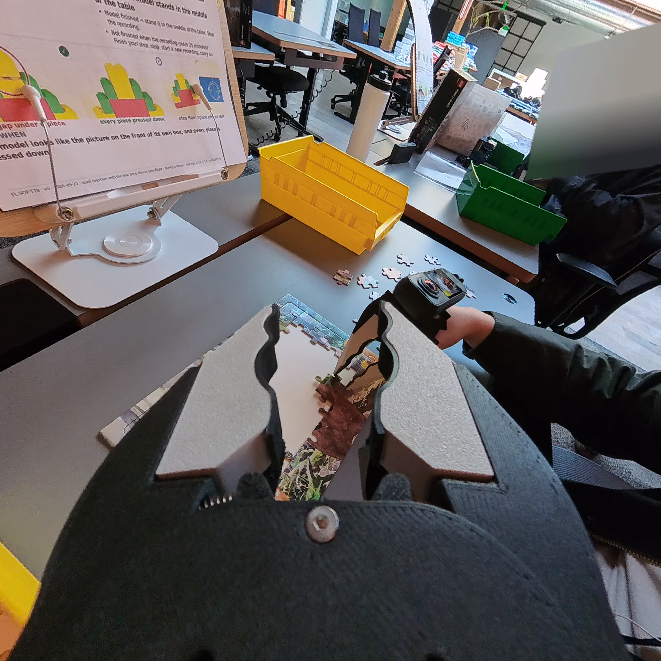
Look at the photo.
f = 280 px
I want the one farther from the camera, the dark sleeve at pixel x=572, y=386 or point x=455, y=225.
Point x=455, y=225.
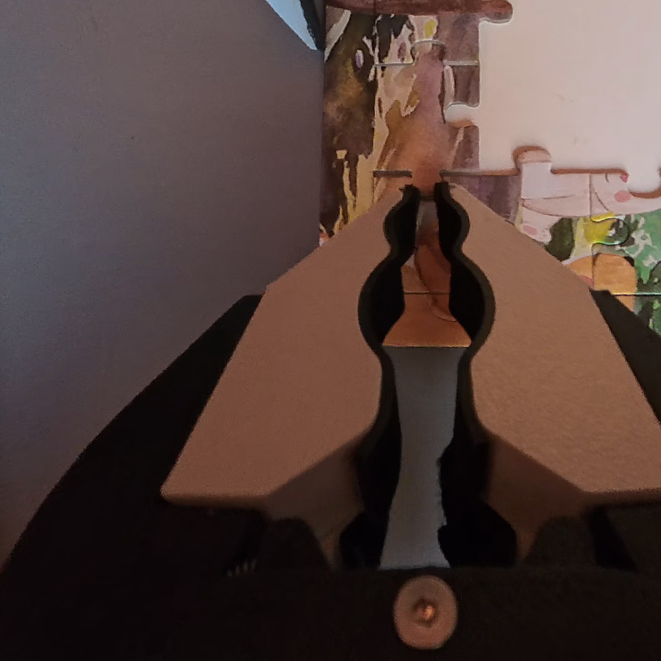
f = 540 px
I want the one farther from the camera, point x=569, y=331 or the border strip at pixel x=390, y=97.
The border strip at pixel x=390, y=97.
